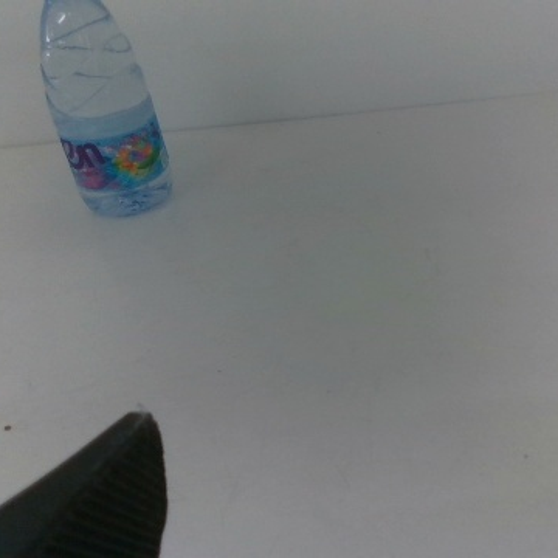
Need to align with the blue-capped bottle: what's my horizontal and vertical correction? A rough figure will do. Answer in a sentence.
Slide 16 cm left and 3 cm up.
What is the depth gap between the gripper fingertips and the blue-capped bottle, along the approach direction only? A rough figure will do. Tell me briefly.
36 cm ahead.
